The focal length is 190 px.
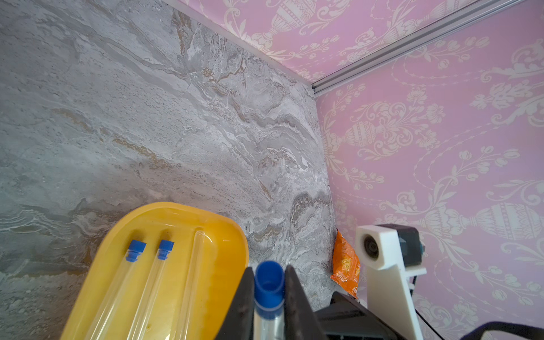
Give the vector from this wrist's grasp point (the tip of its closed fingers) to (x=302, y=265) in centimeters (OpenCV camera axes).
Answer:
(7.8, 17.1, 36.1)

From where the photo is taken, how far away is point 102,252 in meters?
0.152

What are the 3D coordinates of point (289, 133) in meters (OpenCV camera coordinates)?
(0.053, -0.086, 0.513)

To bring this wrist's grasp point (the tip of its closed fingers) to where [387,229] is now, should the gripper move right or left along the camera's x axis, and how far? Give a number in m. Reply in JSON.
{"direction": "right", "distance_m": 0.105}

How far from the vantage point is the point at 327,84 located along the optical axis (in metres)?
0.693

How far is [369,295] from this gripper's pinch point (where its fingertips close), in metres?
0.152

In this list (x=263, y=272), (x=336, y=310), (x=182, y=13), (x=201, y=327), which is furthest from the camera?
(x=182, y=13)

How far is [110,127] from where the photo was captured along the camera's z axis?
0.736 ft

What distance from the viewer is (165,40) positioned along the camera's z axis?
0.964 ft

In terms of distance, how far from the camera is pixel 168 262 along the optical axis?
0.791 feet

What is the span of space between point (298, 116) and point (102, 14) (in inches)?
17.37

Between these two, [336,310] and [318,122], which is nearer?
[336,310]

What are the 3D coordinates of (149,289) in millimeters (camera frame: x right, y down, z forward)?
(-139, 132, 221)

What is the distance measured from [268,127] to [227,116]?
116mm

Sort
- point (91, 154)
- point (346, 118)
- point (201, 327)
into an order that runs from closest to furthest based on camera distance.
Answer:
point (91, 154)
point (201, 327)
point (346, 118)

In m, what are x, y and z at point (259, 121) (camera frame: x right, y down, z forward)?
(-0.024, -0.095, 0.428)

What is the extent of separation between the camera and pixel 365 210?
647mm

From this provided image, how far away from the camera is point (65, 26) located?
20.9 cm

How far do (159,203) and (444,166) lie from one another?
67.1 cm

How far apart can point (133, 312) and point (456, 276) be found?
722mm

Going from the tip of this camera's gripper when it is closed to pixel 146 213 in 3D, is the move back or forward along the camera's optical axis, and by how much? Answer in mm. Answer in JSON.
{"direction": "forward", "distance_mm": 89}

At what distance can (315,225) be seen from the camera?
0.532 meters

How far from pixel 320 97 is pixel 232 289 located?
67.9 cm

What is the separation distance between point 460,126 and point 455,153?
66 millimetres

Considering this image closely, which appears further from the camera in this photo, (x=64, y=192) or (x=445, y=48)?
(x=445, y=48)

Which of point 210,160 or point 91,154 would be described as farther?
point 210,160

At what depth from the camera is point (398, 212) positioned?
0.587 meters
